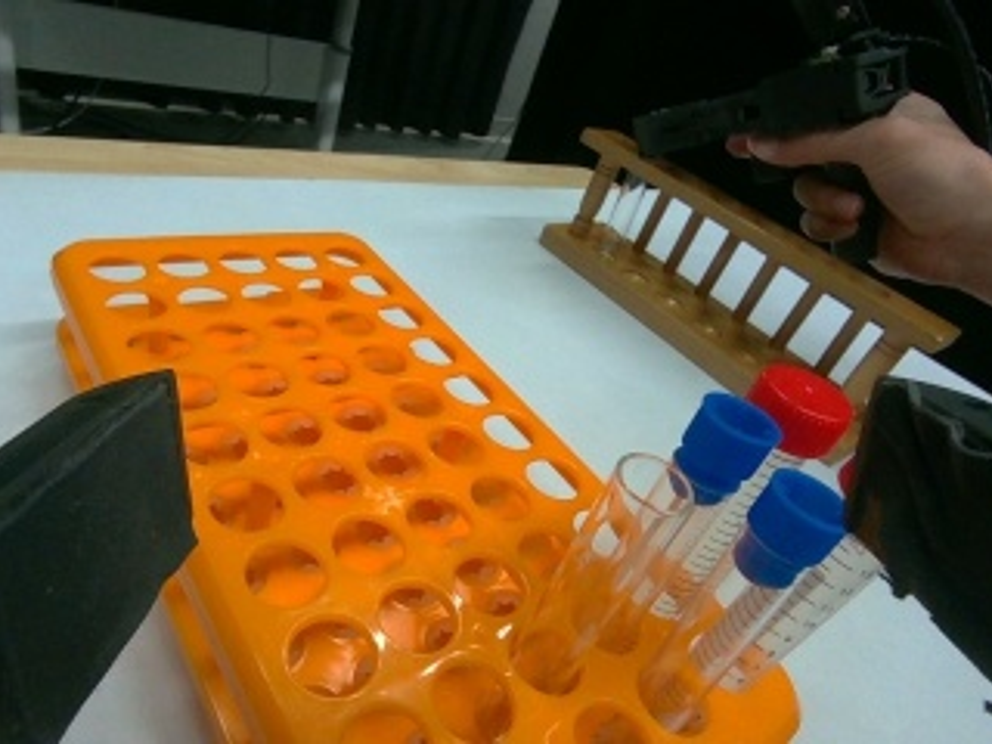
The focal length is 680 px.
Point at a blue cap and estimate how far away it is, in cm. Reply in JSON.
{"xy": [733, 432], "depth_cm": 12.7}
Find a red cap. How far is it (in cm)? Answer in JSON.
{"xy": [801, 398], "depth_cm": 14.1}
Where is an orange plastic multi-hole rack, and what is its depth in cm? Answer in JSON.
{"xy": [392, 488], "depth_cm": 18.5}
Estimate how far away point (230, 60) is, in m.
1.656
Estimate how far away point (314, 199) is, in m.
0.433
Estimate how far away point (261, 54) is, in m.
1.681
